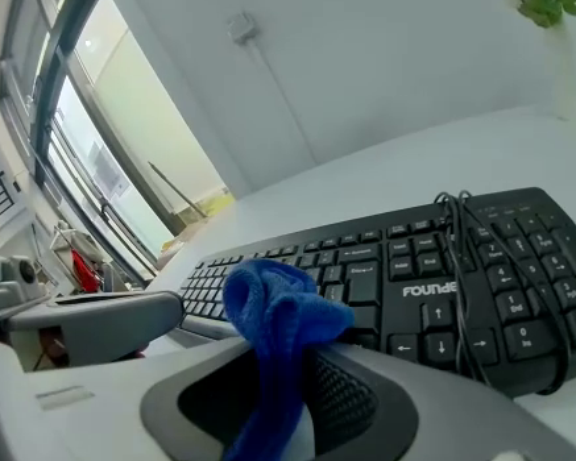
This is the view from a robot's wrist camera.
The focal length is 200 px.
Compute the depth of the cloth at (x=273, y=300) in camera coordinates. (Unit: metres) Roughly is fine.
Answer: Roughly 0.09 metres from the viewpoint.
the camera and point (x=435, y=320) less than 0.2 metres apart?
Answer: Yes
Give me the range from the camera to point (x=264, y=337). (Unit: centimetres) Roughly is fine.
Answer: 9 centimetres from the camera.
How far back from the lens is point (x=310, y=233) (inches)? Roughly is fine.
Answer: I'd say 8 inches.
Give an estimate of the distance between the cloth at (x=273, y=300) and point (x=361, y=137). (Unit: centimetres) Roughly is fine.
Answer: Roughly 64 centimetres.
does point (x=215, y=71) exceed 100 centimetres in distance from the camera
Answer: No
